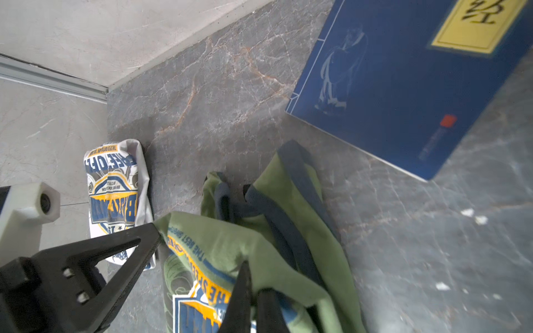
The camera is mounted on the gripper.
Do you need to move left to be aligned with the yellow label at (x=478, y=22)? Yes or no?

No

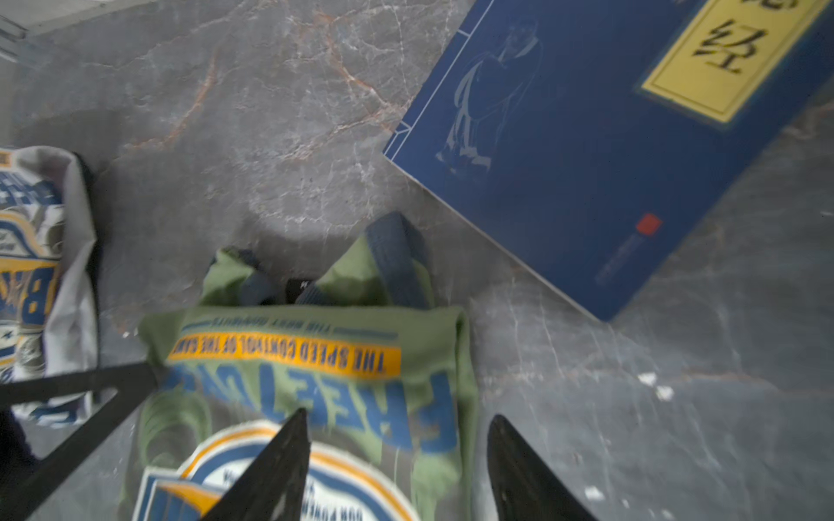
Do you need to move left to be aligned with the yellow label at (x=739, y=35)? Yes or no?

No

